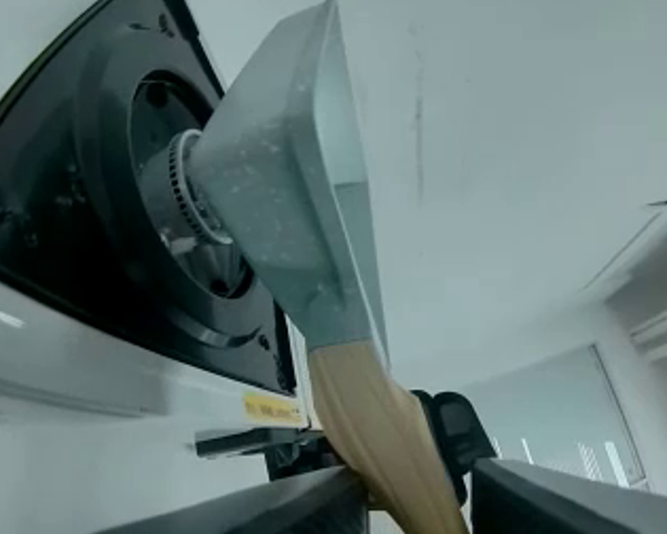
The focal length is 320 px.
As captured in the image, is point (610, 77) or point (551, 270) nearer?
point (610, 77)

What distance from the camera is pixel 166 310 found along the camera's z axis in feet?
0.404

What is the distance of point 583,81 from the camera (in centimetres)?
47.2

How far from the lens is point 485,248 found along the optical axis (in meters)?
0.974

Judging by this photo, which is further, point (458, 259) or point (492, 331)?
point (492, 331)

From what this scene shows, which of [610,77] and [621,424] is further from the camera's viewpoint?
[621,424]

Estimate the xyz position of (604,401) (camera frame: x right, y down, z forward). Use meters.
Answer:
(1.849, 0.913, 1.570)

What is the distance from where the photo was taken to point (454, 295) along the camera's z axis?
4.075 ft

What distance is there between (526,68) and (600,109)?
0.252m

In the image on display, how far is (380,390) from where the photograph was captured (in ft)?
0.284

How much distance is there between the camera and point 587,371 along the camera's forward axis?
1.706m

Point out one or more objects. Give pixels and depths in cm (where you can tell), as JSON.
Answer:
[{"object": "stove", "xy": [73, 225]}, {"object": "frying pan", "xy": [289, 172]}, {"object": "wooden handle", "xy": [405, 477], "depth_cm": 7.9}]

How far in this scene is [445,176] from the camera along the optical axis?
0.683 meters

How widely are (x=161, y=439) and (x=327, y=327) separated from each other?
177mm

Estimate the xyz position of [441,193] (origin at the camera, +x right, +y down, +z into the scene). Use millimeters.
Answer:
(250, -180, 728)

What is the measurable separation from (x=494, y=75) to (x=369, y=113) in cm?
22.9

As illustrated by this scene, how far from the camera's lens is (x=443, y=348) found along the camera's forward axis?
1929 mm

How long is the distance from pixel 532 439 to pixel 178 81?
7.668 ft
